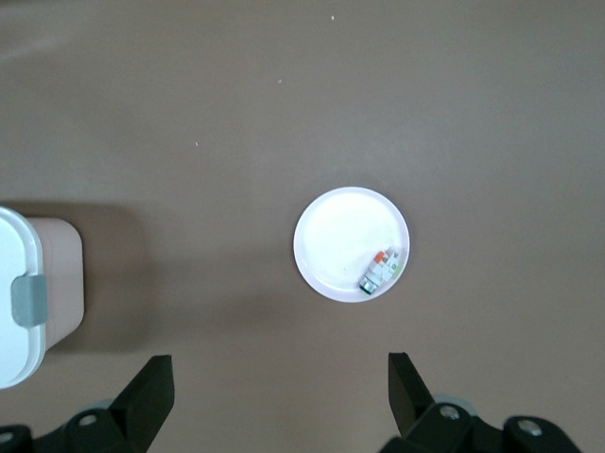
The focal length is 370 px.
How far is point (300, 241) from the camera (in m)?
0.590
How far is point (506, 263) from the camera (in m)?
0.598
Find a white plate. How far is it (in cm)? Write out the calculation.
Location: (352, 224)
Edges: (293, 244), (408, 244)
Span in pixels = 408 - 293 = 115 px
Physical span ≈ 18.6 cm
Depth = focal length * physical span / span in pixels = 370 * 18.6 / 115 = 59.8 cm
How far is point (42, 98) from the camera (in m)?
0.589
